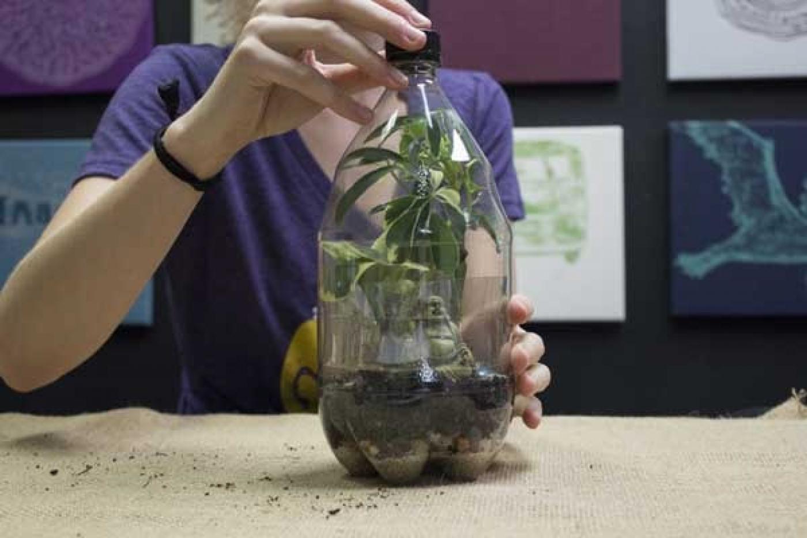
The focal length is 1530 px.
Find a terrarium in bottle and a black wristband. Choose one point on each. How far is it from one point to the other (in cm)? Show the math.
Terrarium in bottle: pixel (415, 291), depth: about 83.6 cm
Black wristband: pixel (163, 153), depth: about 97.2 cm
Gap across the image: about 18.1 cm
Depth gap = 97.2 - 83.6 = 13.6 cm
Distance = sqrt(gap across the image^2 + depth gap^2) = sqrt(18.1^2 + 13.6^2) = 22.6 cm
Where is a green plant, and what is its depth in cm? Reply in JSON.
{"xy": [410, 213], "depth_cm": 84.4}
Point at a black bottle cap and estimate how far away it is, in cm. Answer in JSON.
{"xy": [417, 54], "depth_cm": 87.9}
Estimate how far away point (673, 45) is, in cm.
178.2
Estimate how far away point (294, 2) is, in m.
0.900
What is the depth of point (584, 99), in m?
1.803
